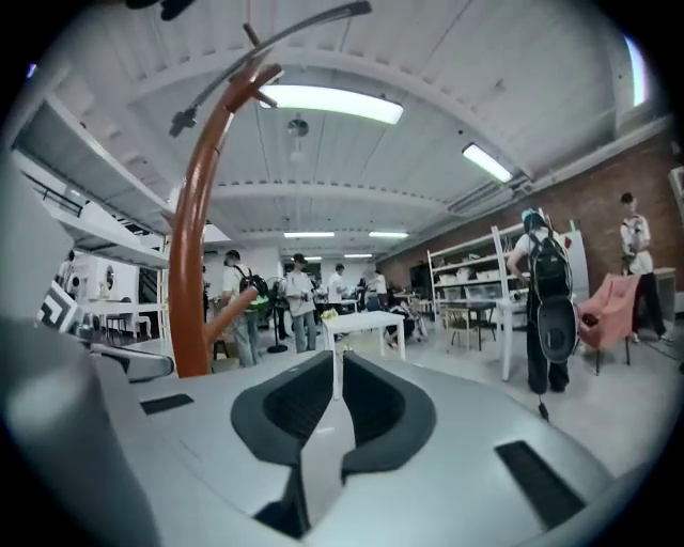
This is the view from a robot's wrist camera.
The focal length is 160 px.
Operator: closest to cam between the pole @ <192, 268> and pixel <452, 297>? Answer in a sentence.
Robot: It looks like the pole @ <192, 268> is nearer.
Operator: closest to cam between pixel <435, 275> and pixel <270, 146>? Answer in a sentence.
Robot: It looks like pixel <270, 146> is nearer.
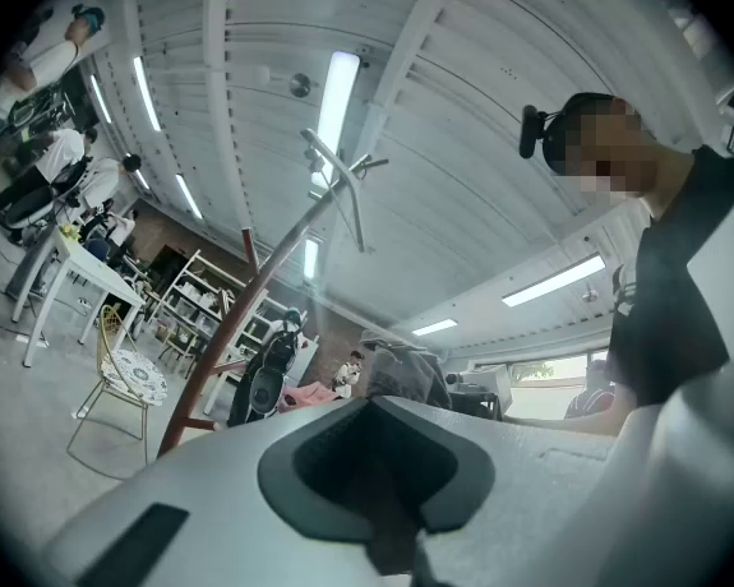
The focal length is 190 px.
Operator: closest to cam between pixel <258, 396> and the cap @ <402, 369>? Answer in a sentence.
Robot: It looks like the cap @ <402, 369> is nearer.
Operator: closest to cam between pixel <464, 402> and pixel <524, 260>? Answer in a sentence.
Robot: It looks like pixel <464, 402> is nearer.
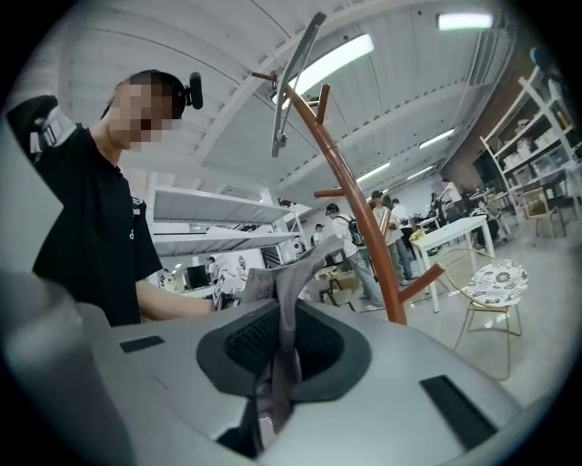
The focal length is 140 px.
Operator: closest to cam between pixel <381, 119> and the cap @ <288, 289>? Answer in a sentence.
Robot: It looks like the cap @ <288, 289> is nearer.
Operator: closest to cam between pixel <215, 241> and pixel <186, 220>? Answer in a sentence.
Robot: It looks like pixel <215, 241> is nearer.
